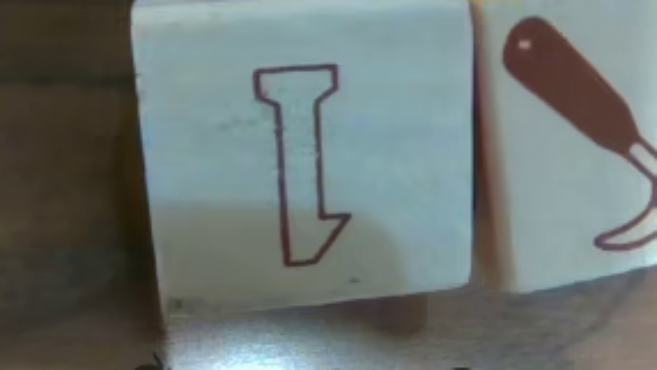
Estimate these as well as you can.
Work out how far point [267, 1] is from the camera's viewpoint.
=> It's 65 millimetres away.
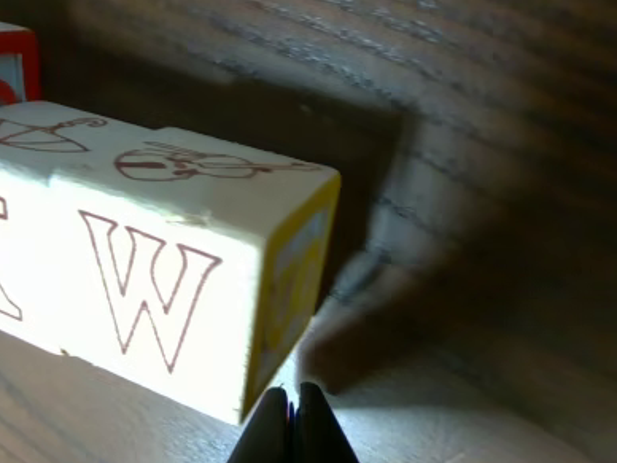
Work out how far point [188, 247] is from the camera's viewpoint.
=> It's 60 millimetres away.
